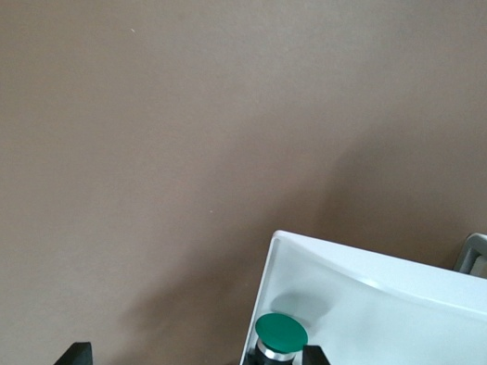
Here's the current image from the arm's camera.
Compute the distance from the fingertips to the small green-capped push button.
(1) 10.9 cm (2) 5.5 cm
Answer:
1
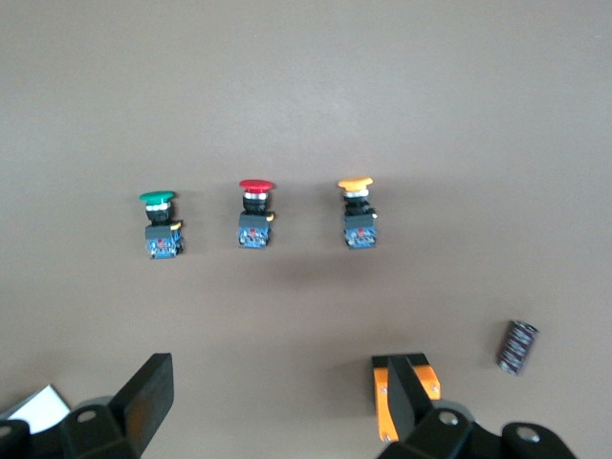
Compute the distance from the fingertips to the small dark cylinder located at <519, 338>.
(1) 25.2 cm (2) 65.3 cm (3) 40.6 cm
Answer:
3
